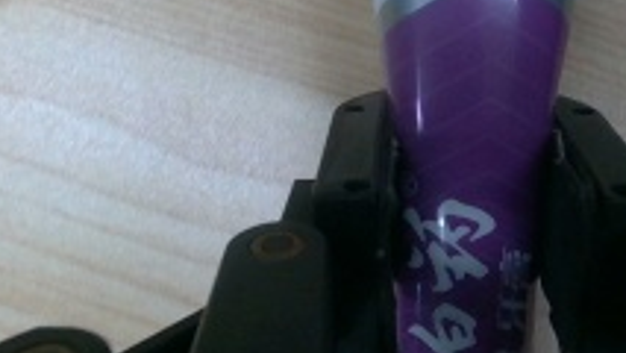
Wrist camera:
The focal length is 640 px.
The camera is separated from the purple-and-white tube at pixel [480, 42] by eight centimetres.
In camera coordinates, the spot at pixel [45, 27] has a depth of twelve centimetres.
The camera's distance to the spot at pixel [104, 301] is greater than its distance to the spot at pixel [245, 292] by seven centimetres.
The spot at pixel [489, 130] is at a depth of eight centimetres.
Taking depth into account, the spot at pixel [365, 169] and the purple-and-white tube at pixel [480, 42] are two centimetres apart.
From where the picture was taken, the spot at pixel [365, 169] is about eight centimetres away.
